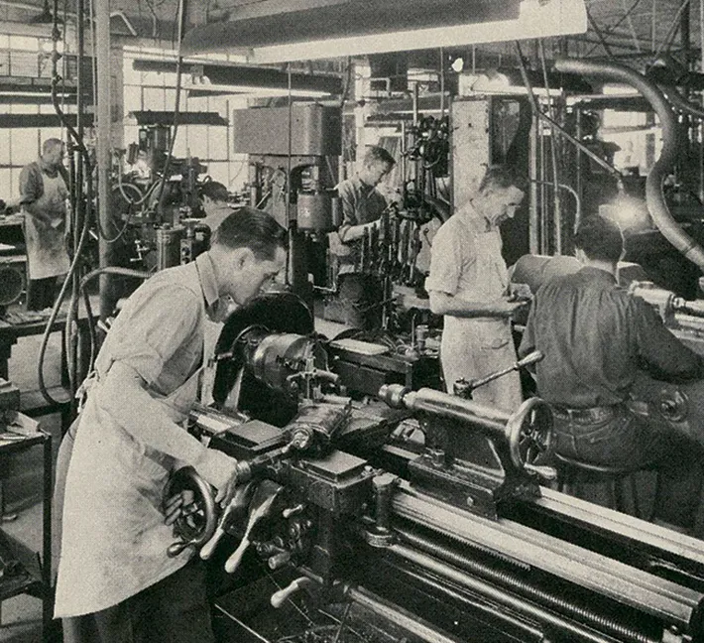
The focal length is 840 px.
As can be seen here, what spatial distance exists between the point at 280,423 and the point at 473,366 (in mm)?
1308

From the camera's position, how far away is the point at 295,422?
1.84 m

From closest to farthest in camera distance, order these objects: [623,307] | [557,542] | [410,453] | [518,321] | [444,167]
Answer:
1. [557,542]
2. [410,453]
3. [623,307]
4. [518,321]
5. [444,167]

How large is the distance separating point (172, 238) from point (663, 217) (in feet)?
5.10

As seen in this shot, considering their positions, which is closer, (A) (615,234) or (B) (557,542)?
(B) (557,542)

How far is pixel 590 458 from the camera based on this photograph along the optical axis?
9.33 feet

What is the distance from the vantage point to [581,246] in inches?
111

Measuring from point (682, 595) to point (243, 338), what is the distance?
1.27 metres

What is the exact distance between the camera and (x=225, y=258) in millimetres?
1987

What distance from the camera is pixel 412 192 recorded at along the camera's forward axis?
4.73 metres

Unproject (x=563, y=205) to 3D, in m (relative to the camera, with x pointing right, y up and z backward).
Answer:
(1.36, 0.74, -5.41)

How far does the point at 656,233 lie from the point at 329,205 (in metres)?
2.54

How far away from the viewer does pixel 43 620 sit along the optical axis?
2689mm

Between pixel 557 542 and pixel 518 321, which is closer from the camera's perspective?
pixel 557 542

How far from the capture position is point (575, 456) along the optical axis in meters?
2.87

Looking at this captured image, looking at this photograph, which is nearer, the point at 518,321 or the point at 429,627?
the point at 429,627

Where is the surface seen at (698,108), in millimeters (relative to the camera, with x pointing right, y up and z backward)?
(944, 579, -2291)

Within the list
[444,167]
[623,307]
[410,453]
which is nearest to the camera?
[410,453]

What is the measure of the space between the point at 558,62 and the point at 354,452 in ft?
3.88

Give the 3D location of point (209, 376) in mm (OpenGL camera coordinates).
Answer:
(-383, -148, -2264)

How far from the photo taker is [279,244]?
2.01 metres

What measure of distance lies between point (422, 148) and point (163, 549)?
10.6ft

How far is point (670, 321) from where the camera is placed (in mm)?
3301
